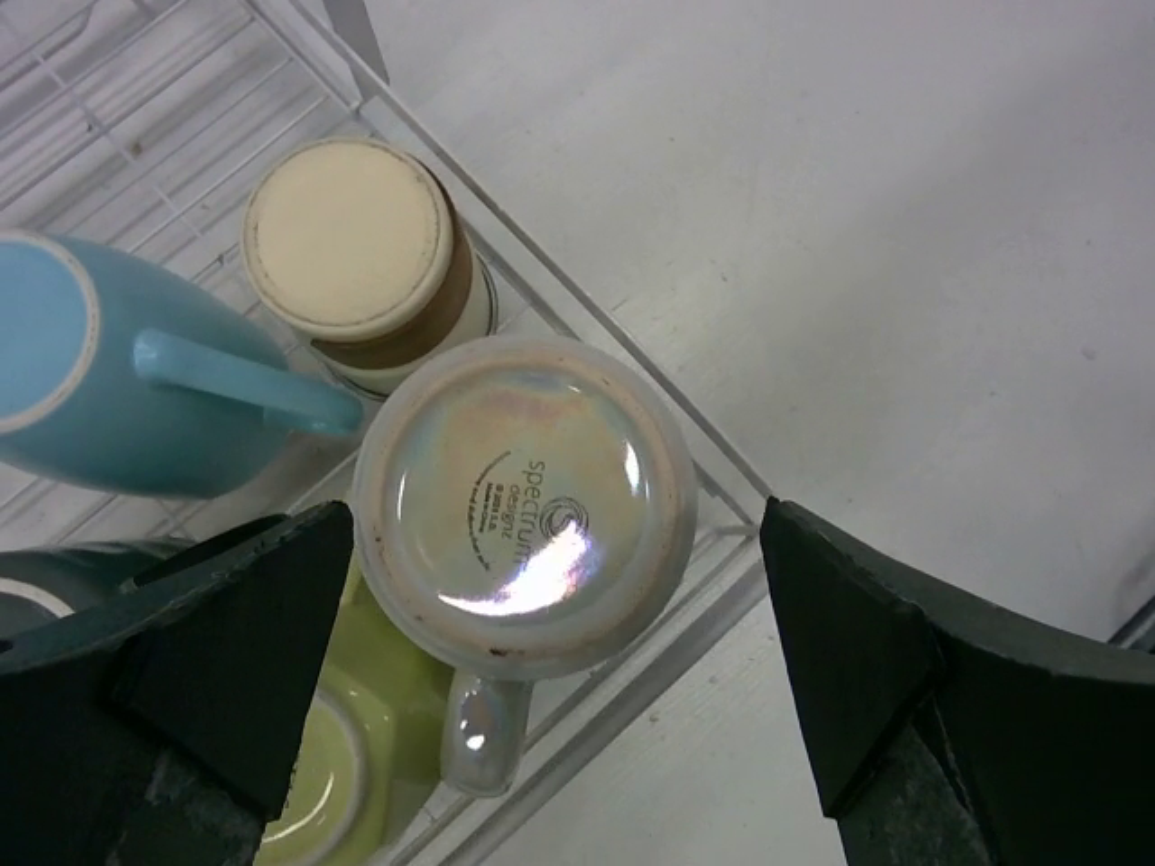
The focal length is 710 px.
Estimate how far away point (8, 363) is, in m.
0.18
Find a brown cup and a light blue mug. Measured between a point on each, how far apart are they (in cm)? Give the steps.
Brown cup: at (361, 253), depth ≈ 21.0 cm
Light blue mug: at (100, 388), depth ≈ 19.0 cm
Difference across the image ≈ 7.8 cm
Depth difference = 21.0 − 19.0 = 2.0 cm
Total distance = √(difference across the image² + depth difference²) = √(7.8² + 2.0²) = 8.1 cm
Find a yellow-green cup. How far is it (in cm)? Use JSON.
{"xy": [343, 767], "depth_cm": 16.7}
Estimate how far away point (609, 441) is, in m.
0.17
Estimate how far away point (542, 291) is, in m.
0.35
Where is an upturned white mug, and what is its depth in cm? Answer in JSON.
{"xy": [524, 488], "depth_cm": 17.2}
